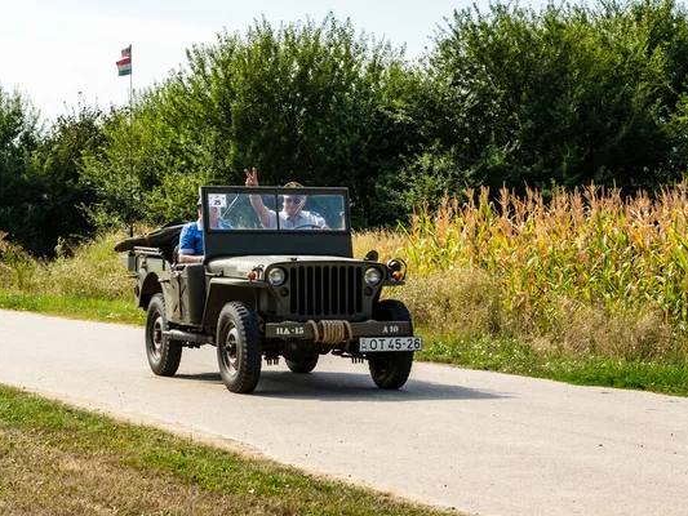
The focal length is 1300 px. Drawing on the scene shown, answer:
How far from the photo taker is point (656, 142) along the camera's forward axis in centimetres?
4442

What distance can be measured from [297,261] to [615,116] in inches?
1300

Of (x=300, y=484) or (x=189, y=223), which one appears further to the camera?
(x=189, y=223)

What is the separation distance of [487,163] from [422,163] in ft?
7.18

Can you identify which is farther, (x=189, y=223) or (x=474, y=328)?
(x=474, y=328)

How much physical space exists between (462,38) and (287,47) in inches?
283

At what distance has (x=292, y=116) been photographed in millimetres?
48999

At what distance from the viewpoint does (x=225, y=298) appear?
43.1ft

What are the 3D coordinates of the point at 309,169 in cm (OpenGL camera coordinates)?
(-132, 336, -4927)

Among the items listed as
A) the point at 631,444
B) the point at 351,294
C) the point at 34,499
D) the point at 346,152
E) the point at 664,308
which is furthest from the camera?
the point at 346,152

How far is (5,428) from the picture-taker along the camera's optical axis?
31.8ft

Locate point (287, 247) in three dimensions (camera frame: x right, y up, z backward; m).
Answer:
(-0.60, 0.12, -13.62)

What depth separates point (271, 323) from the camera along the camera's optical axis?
12.1 metres

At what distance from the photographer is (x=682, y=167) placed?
44535mm

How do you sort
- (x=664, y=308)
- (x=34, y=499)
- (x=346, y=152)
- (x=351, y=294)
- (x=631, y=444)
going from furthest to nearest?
(x=346, y=152)
(x=664, y=308)
(x=351, y=294)
(x=631, y=444)
(x=34, y=499)

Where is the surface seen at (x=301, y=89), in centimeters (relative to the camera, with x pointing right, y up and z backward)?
(-160, 632, -4868)

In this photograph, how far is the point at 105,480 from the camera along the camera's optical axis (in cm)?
768

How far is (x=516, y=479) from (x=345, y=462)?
4.05 ft

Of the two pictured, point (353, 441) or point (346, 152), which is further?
point (346, 152)

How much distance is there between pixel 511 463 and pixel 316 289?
4261mm

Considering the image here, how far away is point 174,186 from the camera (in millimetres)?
48621

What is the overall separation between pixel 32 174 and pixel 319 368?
132 ft

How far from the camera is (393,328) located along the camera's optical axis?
12.4 meters
